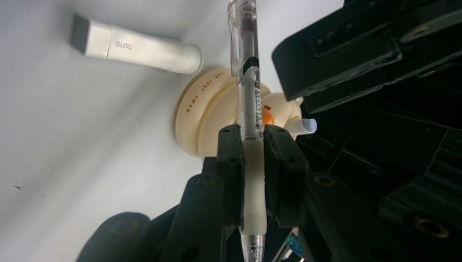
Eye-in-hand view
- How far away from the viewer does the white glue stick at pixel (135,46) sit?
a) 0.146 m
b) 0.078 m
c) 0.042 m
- a
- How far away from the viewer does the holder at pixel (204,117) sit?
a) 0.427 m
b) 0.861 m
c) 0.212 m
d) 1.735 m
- c
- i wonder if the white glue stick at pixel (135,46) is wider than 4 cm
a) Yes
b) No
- b
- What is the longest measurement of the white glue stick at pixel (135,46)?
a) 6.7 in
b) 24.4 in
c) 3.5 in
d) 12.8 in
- c
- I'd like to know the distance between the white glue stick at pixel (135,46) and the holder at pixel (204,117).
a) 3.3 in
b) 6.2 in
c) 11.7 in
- a
